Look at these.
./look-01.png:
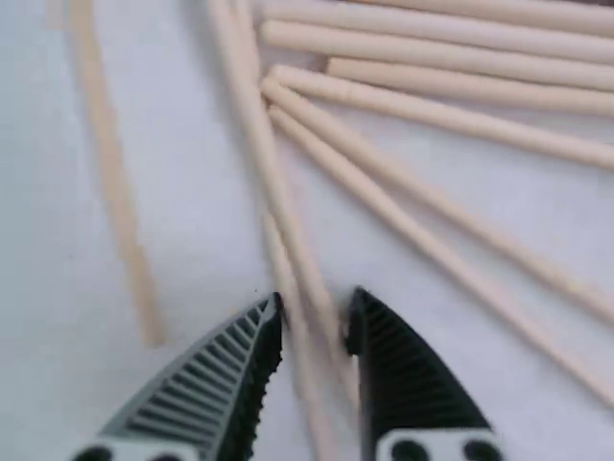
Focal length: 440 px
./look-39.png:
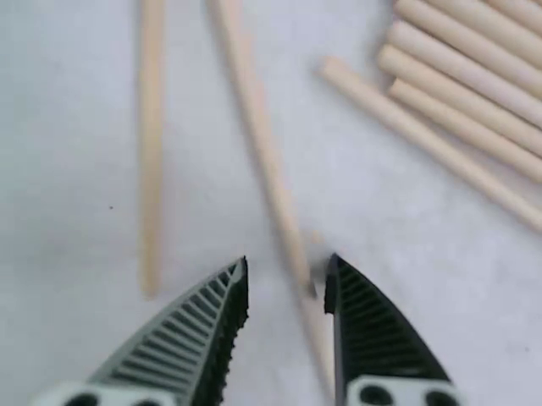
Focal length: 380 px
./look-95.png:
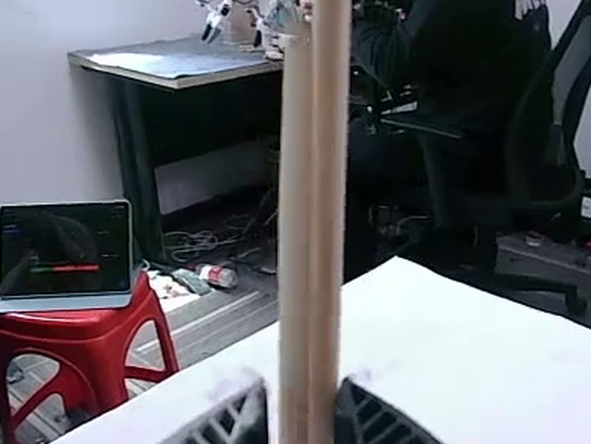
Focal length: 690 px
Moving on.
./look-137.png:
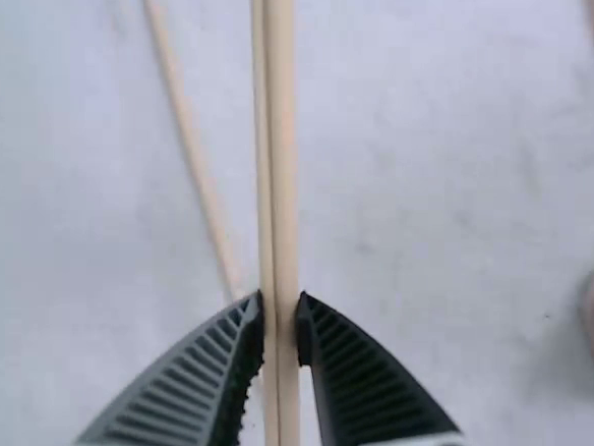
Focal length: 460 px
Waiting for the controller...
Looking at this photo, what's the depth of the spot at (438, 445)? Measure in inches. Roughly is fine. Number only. 3
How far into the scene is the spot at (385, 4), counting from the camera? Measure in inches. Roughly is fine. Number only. 7
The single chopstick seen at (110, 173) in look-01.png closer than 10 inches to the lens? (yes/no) Yes
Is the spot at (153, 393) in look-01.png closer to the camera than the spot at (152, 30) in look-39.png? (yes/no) Yes
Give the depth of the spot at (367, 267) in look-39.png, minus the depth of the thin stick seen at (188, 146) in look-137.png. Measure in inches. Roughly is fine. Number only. -2
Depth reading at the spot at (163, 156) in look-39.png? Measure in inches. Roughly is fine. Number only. 5
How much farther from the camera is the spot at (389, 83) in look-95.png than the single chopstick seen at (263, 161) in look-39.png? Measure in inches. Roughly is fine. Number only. 53
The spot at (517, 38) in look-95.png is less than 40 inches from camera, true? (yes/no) No
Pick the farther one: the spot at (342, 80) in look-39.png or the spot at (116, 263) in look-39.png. spot at (116, 263) in look-39.png
